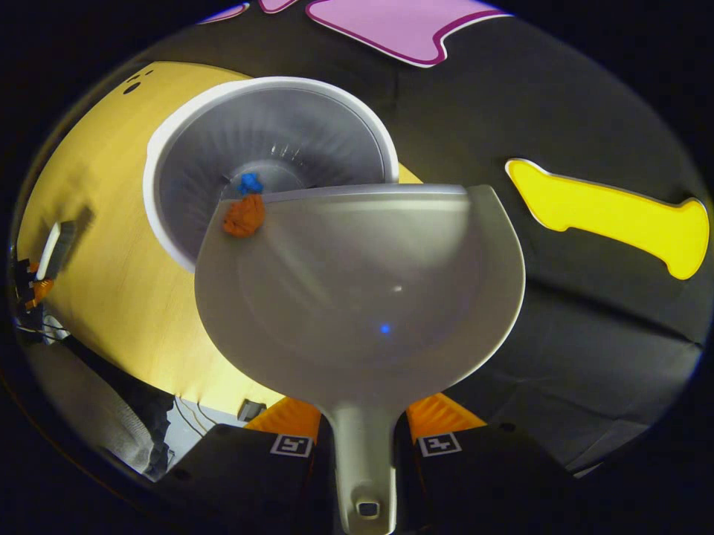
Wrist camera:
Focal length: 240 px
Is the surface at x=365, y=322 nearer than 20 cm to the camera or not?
yep
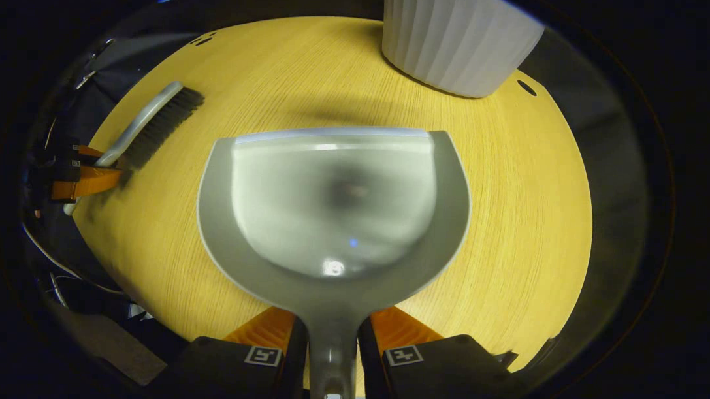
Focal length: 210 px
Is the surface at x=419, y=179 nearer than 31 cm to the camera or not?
yep
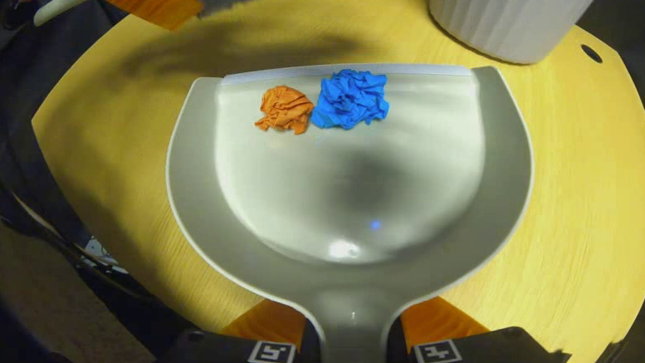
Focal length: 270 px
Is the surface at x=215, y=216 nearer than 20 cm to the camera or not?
yep
